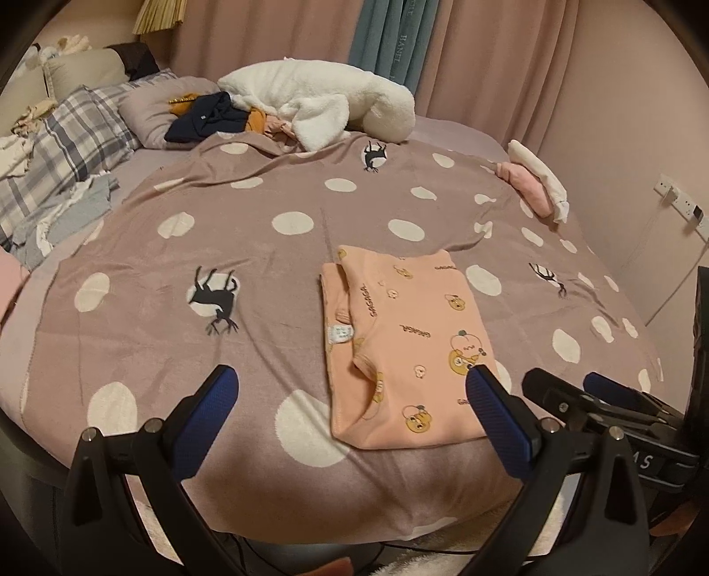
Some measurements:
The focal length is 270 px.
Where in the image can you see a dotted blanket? (266,186)
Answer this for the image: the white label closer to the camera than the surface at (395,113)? Yes
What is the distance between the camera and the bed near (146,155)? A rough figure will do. ~540 millimeters
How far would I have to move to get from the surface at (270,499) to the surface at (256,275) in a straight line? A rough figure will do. ~238 millimeters
